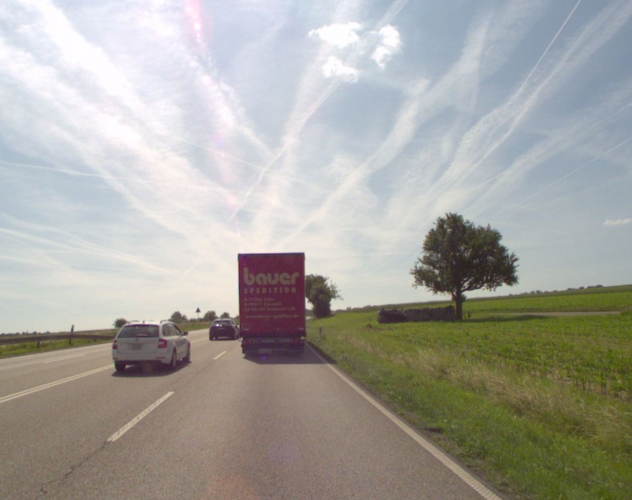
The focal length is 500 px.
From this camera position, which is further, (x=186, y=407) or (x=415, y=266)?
(x=415, y=266)

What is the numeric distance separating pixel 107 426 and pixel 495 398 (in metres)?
6.71

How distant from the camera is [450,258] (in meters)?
55.4

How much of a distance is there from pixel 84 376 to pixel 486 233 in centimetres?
5105

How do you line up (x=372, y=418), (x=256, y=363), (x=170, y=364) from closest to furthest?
(x=372, y=418) → (x=170, y=364) → (x=256, y=363)

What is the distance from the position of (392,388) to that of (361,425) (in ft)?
10.0

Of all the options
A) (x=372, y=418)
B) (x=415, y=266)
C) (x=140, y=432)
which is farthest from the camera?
(x=415, y=266)

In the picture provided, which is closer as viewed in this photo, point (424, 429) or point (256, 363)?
point (424, 429)

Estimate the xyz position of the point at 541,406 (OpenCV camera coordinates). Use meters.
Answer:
(3.65, 2.56, 8.47)

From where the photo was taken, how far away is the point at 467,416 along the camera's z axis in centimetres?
685

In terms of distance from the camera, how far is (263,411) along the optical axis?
7690 millimetres

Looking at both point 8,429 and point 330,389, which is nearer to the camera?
point 8,429

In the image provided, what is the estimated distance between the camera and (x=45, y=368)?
591 inches

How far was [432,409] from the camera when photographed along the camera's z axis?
286 inches

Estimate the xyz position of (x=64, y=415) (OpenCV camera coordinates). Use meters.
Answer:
(-4.04, 2.59, 7.29)

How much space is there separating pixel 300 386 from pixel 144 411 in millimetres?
3906

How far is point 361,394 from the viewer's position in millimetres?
9397

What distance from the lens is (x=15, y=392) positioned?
9.68 meters

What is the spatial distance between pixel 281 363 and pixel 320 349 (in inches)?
227

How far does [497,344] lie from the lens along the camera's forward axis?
78.6 ft

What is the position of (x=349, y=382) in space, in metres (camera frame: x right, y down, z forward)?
(0.72, 2.97, 11.22)

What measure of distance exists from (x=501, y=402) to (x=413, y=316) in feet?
169

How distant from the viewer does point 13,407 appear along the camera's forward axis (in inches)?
309
